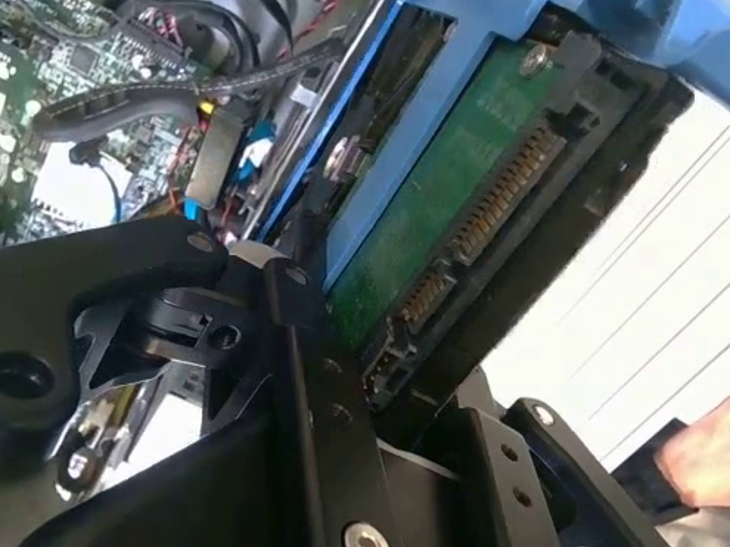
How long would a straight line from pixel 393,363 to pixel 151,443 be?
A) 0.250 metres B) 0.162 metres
B) 0.162 metres
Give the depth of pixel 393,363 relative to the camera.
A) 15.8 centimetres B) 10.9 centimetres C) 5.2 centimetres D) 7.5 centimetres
B) 10.9 centimetres
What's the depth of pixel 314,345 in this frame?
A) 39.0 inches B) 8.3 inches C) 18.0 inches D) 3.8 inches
D) 3.8 inches
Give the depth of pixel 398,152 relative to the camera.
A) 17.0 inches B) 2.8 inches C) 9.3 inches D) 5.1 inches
D) 5.1 inches
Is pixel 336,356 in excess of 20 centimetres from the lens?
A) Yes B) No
B) No
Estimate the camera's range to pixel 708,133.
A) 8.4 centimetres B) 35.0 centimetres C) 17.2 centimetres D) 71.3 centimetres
B) 35.0 centimetres
